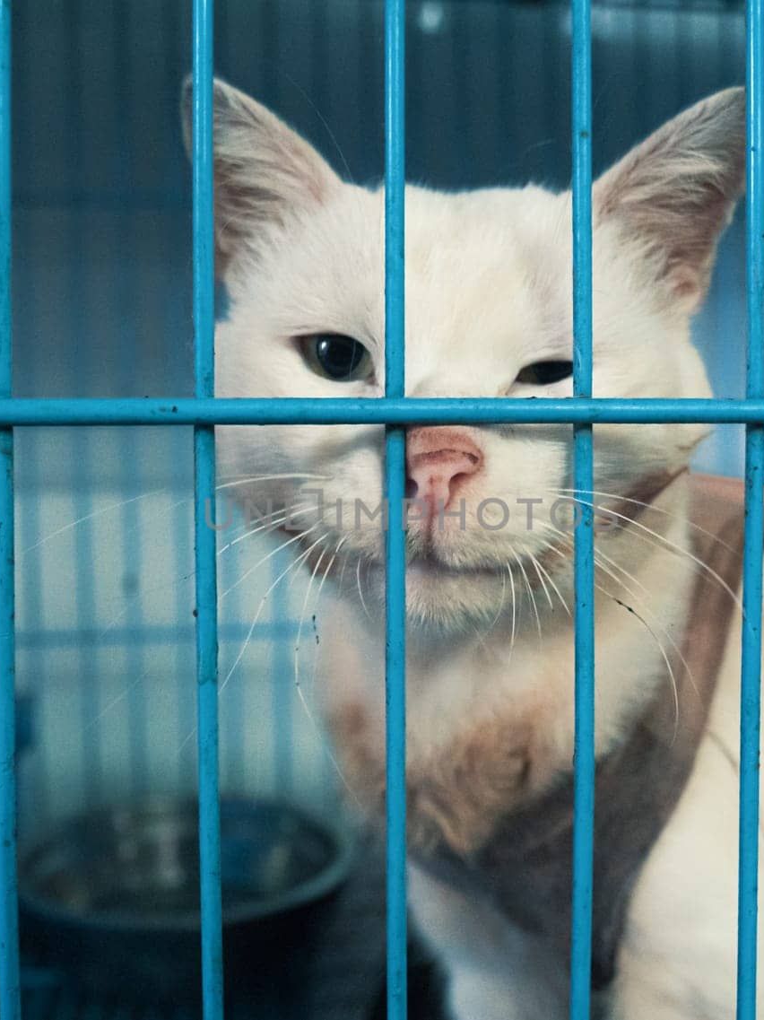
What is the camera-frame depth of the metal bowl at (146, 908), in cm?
30.6
